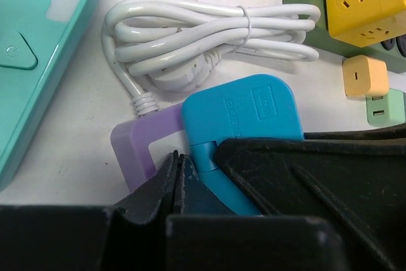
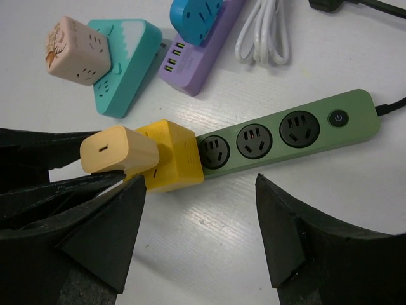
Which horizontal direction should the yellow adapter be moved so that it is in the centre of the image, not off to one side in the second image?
right
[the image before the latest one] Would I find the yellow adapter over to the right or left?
right
